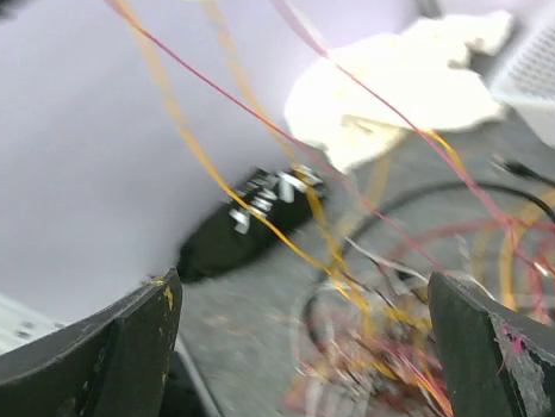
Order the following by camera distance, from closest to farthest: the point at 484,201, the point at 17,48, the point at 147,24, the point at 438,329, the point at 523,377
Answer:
1. the point at 523,377
2. the point at 438,329
3. the point at 484,201
4. the point at 17,48
5. the point at 147,24

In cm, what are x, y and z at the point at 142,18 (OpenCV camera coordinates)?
(-19.4, -27.4, 69.1)

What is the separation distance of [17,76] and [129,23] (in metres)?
0.17

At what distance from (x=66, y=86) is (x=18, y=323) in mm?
362

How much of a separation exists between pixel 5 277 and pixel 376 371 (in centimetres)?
58.4

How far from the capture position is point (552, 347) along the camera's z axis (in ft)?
0.27

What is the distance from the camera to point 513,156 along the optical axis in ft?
1.79

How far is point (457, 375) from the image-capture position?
11.8cm

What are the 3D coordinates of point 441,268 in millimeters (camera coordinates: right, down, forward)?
(179, 66, 495)

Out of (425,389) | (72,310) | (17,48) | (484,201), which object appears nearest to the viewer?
(425,389)

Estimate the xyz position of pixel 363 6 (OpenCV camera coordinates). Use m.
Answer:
(0.157, -0.365, 0.839)

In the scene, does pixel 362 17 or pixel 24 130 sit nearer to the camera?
pixel 24 130

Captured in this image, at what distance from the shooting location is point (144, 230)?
802 mm

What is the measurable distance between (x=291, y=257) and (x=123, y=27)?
0.41m

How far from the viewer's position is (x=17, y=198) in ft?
2.30

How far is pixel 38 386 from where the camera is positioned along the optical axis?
73mm

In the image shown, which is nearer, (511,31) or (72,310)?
(511,31)

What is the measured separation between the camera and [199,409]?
0.55 meters

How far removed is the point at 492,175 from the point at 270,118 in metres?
0.41

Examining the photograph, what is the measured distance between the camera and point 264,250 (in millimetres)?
688

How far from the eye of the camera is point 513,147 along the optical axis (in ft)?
1.82

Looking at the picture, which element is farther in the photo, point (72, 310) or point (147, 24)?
point (72, 310)

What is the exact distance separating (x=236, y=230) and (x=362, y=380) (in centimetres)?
30.6
